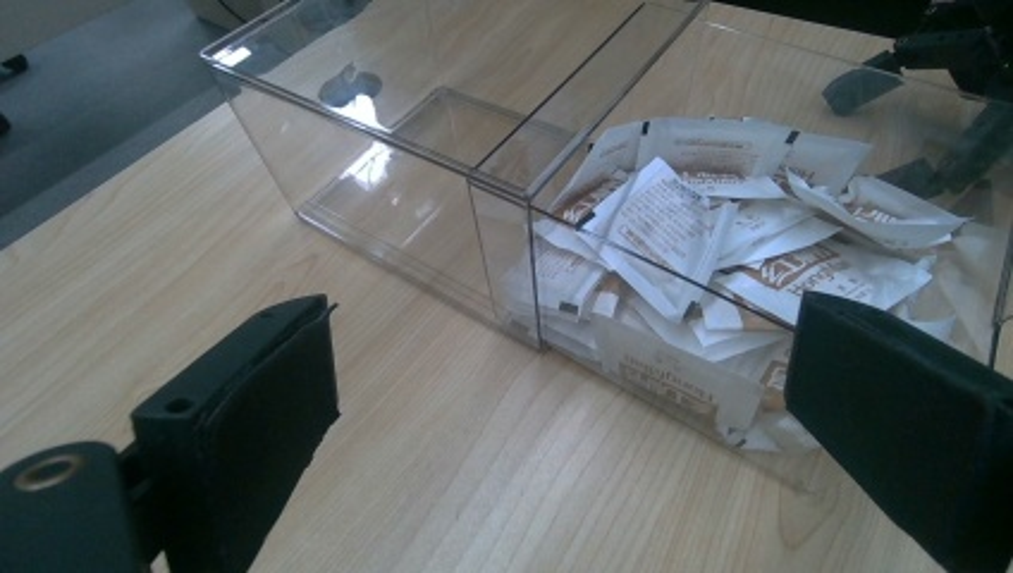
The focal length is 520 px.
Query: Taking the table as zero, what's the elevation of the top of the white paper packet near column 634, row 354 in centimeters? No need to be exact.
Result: Measured up from the table, the highest point of the white paper packet near column 634, row 354 is at 6 cm.
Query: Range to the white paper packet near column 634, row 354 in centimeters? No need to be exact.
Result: From where the picture was taken, the white paper packet near column 634, row 354 is about 21 cm away.
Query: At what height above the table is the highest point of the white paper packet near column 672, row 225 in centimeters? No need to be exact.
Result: The top of the white paper packet near column 672, row 225 is 8 cm above the table.
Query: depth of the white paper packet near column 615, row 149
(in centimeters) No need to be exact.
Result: Relative to the camera, the white paper packet near column 615, row 149 sits at a depth of 25 cm.
